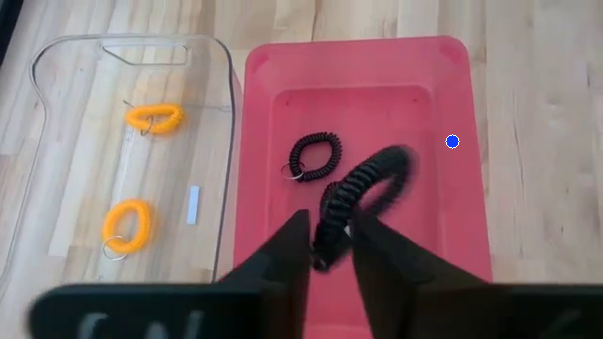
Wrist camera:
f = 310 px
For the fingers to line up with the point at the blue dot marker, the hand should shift 123 mm right.
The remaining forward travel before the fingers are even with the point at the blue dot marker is 170 mm.
